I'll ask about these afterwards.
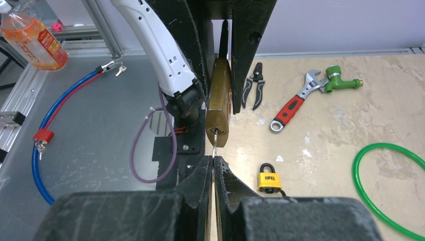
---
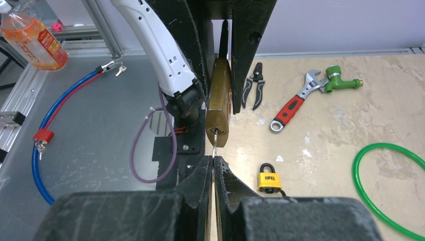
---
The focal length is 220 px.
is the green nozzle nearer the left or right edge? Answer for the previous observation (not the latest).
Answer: right
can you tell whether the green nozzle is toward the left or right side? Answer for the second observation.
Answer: right
